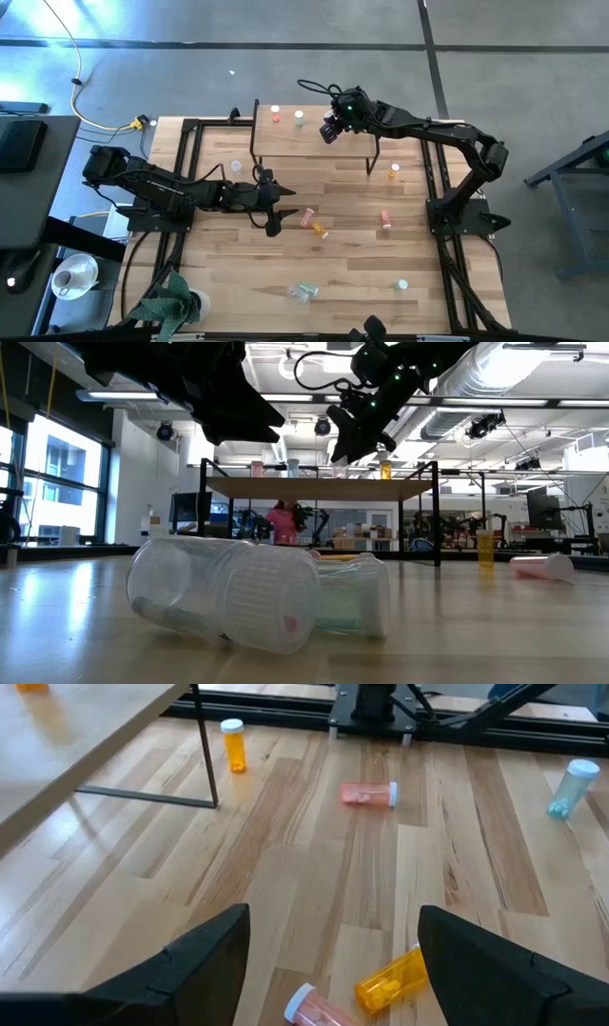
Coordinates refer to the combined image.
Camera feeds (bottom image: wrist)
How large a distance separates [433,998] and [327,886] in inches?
5.11

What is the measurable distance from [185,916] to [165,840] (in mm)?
106

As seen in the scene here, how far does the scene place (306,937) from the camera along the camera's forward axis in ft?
0.983

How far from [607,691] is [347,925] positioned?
185.9 centimetres

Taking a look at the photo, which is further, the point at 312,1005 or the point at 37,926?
the point at 37,926

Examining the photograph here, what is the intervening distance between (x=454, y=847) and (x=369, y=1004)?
200 mm

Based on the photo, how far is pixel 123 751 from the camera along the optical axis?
524 millimetres

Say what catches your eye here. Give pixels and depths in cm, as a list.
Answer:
- pink bottle (333, 1024): 23.6 cm
- orange bottle (393, 980): 26.0 cm

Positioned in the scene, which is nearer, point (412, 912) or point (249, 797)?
point (412, 912)

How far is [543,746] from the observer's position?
0.514 metres

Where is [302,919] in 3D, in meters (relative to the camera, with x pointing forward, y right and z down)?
(0.312, -0.001, 0.055)

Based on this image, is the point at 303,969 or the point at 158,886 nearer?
the point at 303,969

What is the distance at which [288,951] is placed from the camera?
0.952ft

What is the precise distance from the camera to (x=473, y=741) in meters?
0.529

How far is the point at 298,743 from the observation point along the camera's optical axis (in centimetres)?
53.7

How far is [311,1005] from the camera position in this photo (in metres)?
0.239

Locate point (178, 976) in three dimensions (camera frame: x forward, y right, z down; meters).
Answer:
(0.063, -0.022, 0.021)

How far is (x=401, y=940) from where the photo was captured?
0.297 metres
